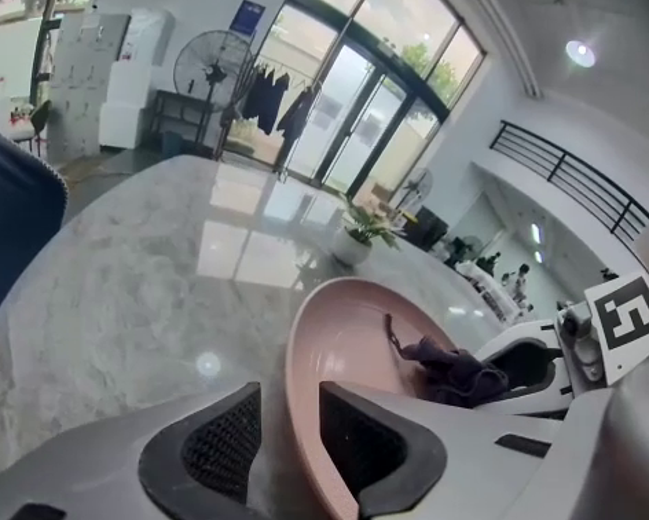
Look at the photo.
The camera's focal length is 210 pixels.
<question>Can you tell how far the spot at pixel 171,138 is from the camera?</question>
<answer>186.3cm</answer>
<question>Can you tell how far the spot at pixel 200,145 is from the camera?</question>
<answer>236.2cm</answer>
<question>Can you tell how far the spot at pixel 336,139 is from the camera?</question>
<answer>339.8cm</answer>
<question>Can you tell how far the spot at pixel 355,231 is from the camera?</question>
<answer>29.9cm</answer>
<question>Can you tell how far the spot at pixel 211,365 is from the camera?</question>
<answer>10.4cm</answer>
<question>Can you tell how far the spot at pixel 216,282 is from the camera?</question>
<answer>15.9cm</answer>
